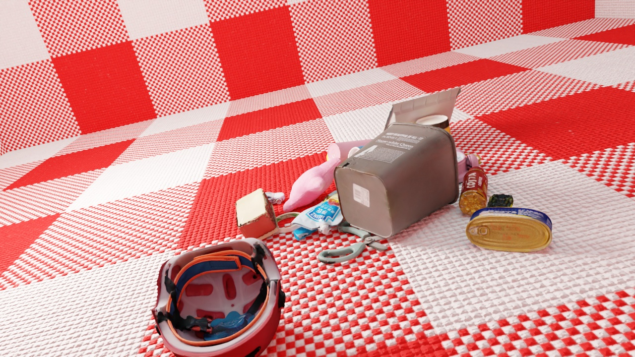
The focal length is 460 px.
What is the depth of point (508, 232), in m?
0.834
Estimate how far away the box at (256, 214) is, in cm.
114.5
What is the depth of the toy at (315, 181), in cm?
123.5
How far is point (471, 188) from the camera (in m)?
1.028
